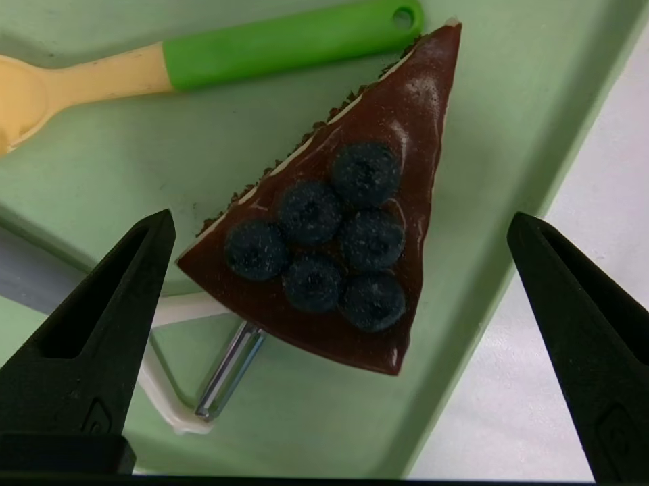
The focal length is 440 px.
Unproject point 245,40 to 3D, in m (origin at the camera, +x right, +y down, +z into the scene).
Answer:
(-0.023, -0.059, 0.127)

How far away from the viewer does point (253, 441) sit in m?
0.186

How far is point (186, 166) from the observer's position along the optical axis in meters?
0.152

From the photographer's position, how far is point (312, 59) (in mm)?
131

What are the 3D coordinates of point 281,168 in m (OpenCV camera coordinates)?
(-0.011, -0.019, 0.110)

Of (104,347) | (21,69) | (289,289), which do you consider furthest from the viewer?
(21,69)

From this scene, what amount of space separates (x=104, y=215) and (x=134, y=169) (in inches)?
0.87

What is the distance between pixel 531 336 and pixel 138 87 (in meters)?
0.162

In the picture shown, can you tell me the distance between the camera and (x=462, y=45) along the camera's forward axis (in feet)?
0.453

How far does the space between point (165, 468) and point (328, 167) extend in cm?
16.0

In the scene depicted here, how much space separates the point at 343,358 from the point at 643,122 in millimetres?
121

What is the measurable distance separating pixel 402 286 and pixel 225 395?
4.02 inches

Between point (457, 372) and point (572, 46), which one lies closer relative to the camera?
point (572, 46)

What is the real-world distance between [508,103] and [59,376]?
5.59 inches

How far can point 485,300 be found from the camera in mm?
160

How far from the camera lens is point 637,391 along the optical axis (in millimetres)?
72

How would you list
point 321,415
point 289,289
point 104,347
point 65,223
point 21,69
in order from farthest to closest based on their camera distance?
point 321,415
point 65,223
point 21,69
point 289,289
point 104,347

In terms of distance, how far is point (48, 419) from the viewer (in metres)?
0.060

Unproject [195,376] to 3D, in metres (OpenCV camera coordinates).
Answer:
(-0.053, 0.055, 0.176)

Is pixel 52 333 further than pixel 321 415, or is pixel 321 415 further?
pixel 321 415

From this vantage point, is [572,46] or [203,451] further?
[203,451]

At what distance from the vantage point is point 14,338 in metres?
0.177

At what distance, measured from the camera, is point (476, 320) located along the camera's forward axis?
0.531 feet
